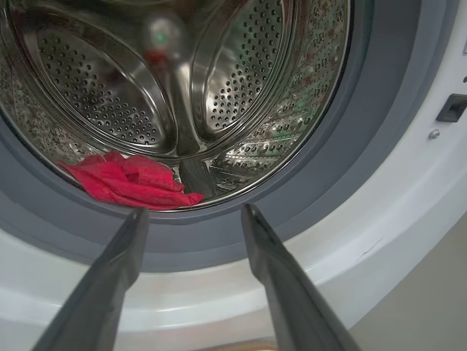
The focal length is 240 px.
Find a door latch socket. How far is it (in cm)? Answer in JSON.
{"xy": [453, 108], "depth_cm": 16.5}
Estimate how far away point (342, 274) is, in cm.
25.1
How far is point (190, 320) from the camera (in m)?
0.259
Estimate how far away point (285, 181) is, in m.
0.246
